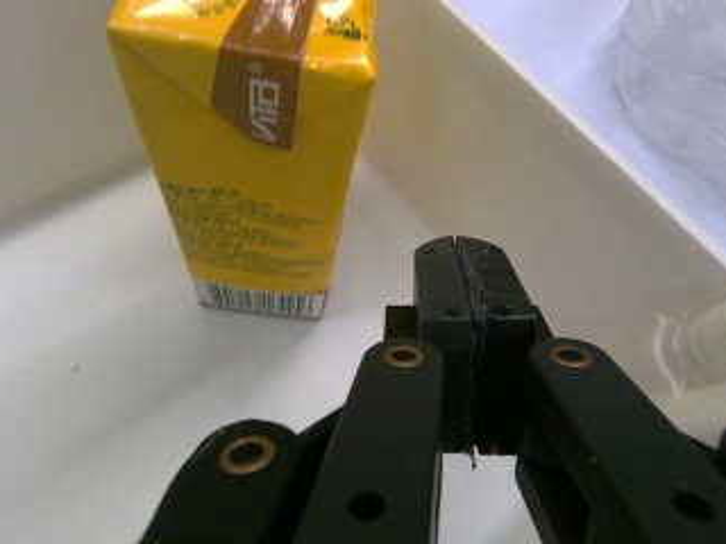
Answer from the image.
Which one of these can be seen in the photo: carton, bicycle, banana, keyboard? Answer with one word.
Carton
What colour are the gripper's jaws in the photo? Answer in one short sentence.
The gripper's jaws are black.
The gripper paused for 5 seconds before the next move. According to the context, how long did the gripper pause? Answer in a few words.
5 seconds
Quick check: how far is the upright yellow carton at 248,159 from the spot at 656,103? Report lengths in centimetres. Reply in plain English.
It's about 23.2 cm.
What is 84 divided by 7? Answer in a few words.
It is 12
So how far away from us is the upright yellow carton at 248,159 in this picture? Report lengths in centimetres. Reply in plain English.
It's 10.0 cm away.
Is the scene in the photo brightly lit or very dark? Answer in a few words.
Brightly lit
